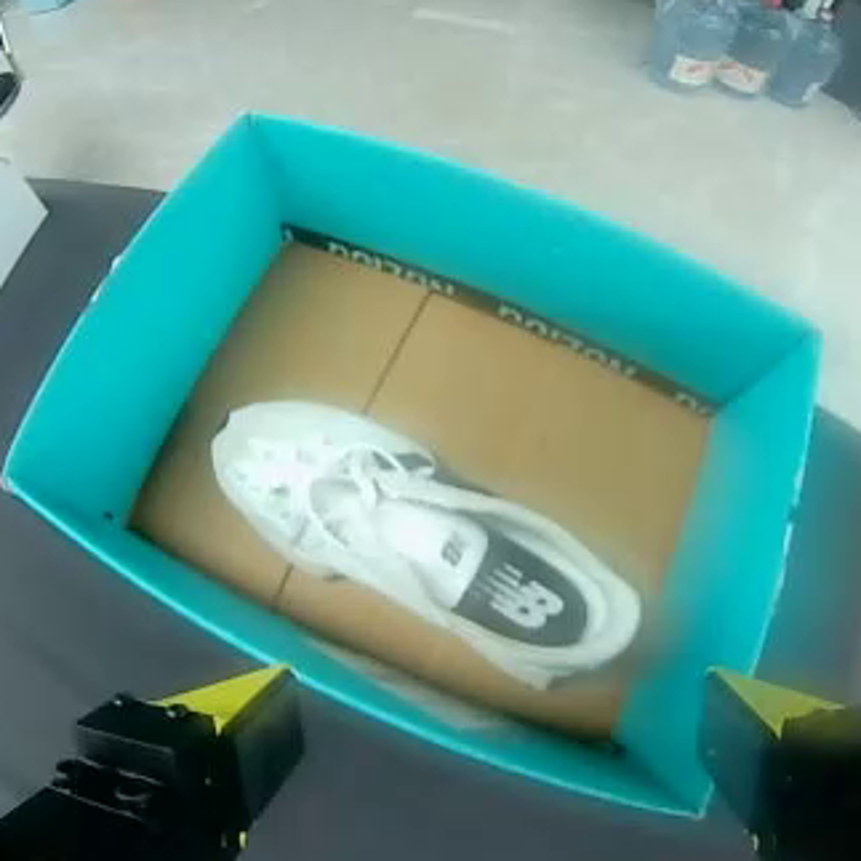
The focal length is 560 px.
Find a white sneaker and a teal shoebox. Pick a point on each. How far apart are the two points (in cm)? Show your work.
White sneaker: at (350, 499), depth ≈ 30.9 cm
Teal shoebox: at (622, 294), depth ≈ 35.1 cm
Difference across the image ≈ 21.0 cm
Depth difference = 35.1 - 30.9 = 4.2 cm
Straight-line distance = √(difference across the image² + depth difference²) = √(21.0² + 4.2²) = 21.4 cm
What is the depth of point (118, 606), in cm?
34.8
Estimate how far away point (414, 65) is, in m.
1.53
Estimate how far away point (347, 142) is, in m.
0.30
